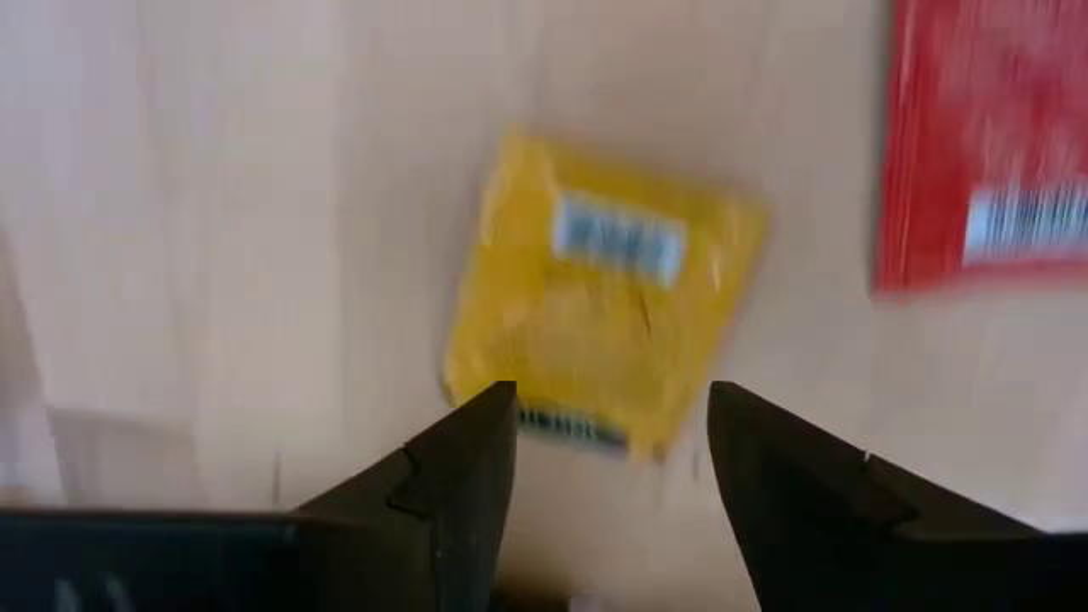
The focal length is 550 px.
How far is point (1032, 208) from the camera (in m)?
0.126
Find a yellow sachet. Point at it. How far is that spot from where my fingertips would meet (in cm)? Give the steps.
Where the fingertips would meet: pixel (600, 407), depth: about 11.0 cm
Yellow sachet: pixel (595, 315), depth: about 14.3 cm
Forward = object depth - fingertip depth = 14.3 - 11.0 = 3.3 cm
Right of the fingertips: about 0.2 cm
Down from the fingertips: about -1.8 cm
Total distance = sqrt(forward^2 + right^2 + down^2) = sqrt(3.3^2 + 0.2^2 + (-1.8)^2) = 3.8 cm
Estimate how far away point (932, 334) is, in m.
0.143
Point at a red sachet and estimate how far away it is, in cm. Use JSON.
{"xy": [995, 136], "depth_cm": 12.3}
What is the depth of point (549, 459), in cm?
16.2
